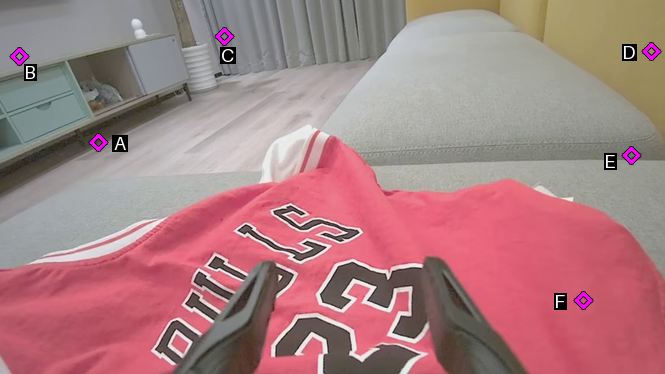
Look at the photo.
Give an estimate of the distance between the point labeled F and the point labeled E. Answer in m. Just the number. 0.45
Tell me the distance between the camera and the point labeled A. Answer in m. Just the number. 2.33
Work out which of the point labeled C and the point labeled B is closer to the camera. point labeled B
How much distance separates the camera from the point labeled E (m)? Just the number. 0.48
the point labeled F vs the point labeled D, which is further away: point labeled D
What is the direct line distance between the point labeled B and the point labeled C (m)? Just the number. 1.96
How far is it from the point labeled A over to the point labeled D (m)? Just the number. 2.64
